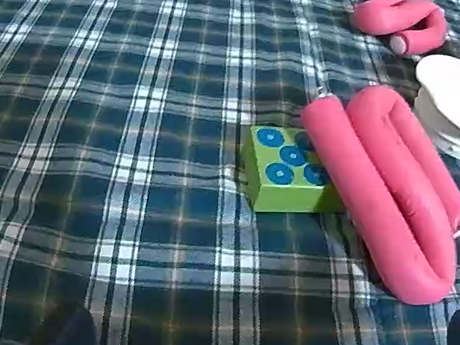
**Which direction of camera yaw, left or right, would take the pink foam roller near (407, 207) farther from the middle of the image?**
left

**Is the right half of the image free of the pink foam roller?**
no

